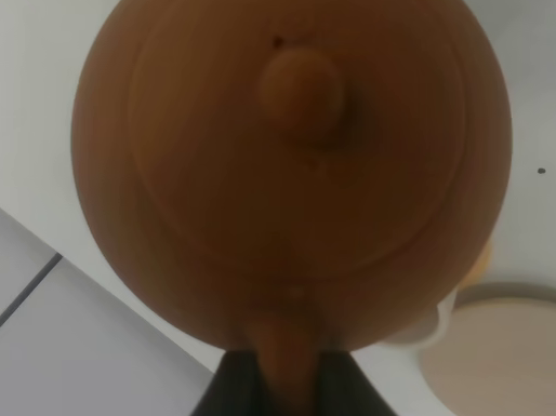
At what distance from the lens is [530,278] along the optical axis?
29.0 centimetres

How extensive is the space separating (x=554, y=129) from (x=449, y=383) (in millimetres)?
152

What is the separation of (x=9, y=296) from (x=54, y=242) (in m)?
0.05

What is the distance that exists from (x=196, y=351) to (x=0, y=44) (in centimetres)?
20.6

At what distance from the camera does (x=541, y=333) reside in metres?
0.29

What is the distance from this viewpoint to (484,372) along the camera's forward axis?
1.053ft

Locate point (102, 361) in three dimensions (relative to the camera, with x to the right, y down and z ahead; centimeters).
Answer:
(-11.0, 9.6, 41.5)

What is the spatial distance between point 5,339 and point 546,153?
32.6 centimetres

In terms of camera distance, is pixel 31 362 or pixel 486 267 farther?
pixel 31 362

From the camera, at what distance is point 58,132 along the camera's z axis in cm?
33.8

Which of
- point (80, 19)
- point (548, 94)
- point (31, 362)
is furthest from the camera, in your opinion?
point (31, 362)

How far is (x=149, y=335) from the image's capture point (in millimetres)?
424

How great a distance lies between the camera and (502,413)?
33.4 centimetres

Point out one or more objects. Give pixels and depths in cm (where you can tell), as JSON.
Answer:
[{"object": "brown teapot", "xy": [291, 139]}, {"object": "beige saucer", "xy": [518, 373], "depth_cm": 31.3}]

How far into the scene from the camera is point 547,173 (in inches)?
9.85

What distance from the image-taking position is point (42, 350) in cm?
40.8

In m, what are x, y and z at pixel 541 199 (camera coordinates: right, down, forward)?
(0.102, -0.003, 0.260)

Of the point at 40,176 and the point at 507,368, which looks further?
the point at 40,176
